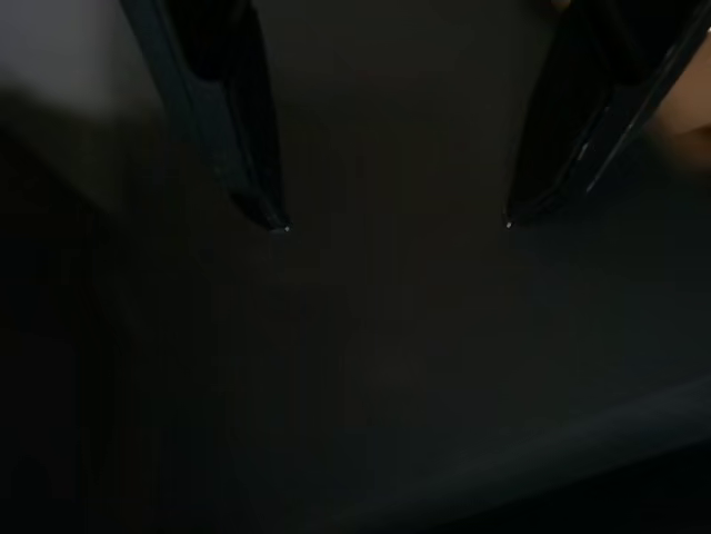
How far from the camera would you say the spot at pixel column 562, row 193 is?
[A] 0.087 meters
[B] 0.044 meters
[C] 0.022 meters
A
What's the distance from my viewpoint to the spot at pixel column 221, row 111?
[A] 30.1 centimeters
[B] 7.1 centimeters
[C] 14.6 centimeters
B
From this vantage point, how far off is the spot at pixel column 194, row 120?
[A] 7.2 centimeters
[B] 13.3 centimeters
A
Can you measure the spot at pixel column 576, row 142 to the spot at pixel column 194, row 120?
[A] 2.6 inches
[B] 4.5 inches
A
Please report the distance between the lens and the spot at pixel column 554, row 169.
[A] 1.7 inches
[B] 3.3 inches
B
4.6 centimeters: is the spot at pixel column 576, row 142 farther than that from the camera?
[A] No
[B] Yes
B
